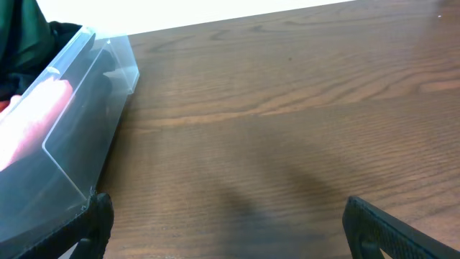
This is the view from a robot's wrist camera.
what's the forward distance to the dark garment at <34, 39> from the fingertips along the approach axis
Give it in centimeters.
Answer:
21.1
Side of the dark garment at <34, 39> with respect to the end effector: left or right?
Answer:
left
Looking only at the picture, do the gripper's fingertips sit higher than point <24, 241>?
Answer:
yes
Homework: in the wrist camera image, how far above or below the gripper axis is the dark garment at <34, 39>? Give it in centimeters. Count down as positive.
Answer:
-5.4
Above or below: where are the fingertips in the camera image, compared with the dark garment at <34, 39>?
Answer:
below
